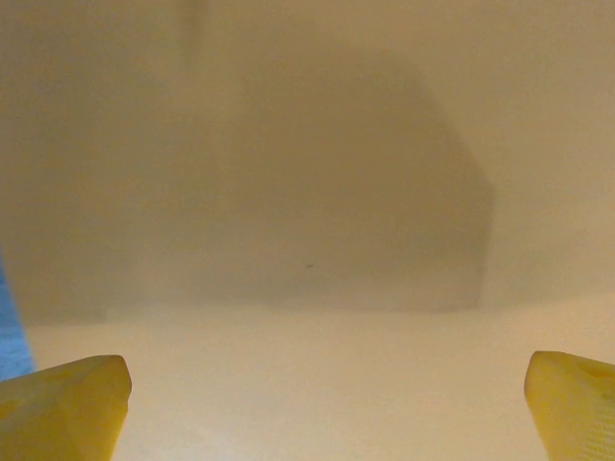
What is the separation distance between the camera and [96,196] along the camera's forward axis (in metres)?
0.10

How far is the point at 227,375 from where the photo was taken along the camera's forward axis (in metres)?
0.12

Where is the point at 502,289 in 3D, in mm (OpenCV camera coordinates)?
(53, 16, 106)

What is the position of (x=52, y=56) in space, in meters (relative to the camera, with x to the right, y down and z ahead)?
(-0.053, -0.036, 0.083)

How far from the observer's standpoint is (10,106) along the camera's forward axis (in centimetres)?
8.8

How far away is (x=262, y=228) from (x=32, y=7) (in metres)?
0.07

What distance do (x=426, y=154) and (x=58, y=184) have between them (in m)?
0.09

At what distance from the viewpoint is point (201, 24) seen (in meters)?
0.08

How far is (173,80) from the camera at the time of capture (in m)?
0.09

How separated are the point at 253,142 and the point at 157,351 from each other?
0.221ft

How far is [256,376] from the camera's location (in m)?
0.12

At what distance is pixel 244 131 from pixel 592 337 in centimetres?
11.3

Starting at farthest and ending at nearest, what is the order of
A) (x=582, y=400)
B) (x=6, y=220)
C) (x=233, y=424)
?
(x=233, y=424) > (x=6, y=220) > (x=582, y=400)

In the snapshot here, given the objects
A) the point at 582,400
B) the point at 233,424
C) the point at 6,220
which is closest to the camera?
the point at 582,400

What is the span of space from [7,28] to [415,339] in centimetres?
12.1

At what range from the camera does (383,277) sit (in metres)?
0.10

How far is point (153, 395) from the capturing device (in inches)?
4.80

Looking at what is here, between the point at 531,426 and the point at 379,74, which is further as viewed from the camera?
the point at 531,426

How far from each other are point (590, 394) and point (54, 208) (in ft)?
0.40

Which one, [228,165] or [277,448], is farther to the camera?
[277,448]

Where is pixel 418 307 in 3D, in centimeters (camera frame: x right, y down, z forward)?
(3.0, 2.1, 10.8)

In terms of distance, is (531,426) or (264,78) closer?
(264,78)

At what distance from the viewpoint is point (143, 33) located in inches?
3.20
